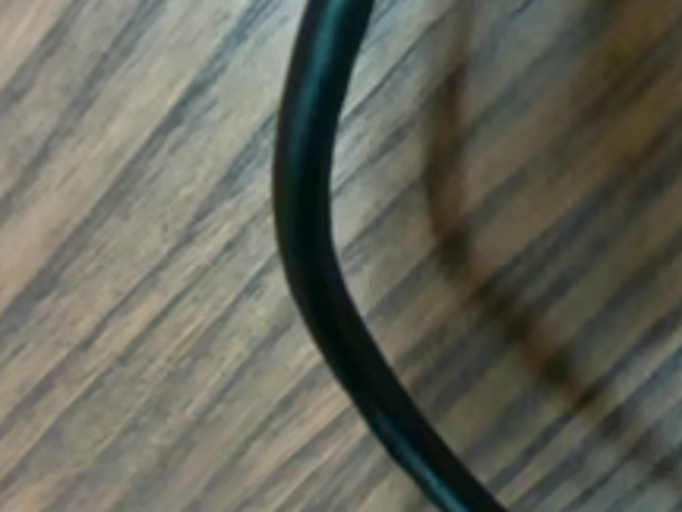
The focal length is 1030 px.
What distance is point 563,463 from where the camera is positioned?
12.3 cm

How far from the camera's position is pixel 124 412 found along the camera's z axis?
0.140 meters

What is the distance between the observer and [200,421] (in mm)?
137

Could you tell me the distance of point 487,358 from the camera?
0.398 ft

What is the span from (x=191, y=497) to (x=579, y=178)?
0.068m

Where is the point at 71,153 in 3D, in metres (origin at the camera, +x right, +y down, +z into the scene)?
(-0.030, -0.012, 0.128)

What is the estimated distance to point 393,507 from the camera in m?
0.133

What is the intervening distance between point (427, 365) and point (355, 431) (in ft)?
0.045

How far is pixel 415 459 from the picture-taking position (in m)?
0.124

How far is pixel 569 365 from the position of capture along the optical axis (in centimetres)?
11.8

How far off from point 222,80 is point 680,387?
2.46 inches

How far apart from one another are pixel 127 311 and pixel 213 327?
0.011 meters

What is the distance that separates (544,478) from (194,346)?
46 mm

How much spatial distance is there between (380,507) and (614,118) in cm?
5.9

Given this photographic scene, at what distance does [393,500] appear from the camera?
133 mm

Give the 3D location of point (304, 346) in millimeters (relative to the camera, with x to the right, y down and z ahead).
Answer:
(-4, 11, 128)

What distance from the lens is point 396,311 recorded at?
0.123 m

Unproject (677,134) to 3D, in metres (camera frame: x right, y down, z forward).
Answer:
(0.036, -0.013, 0.104)
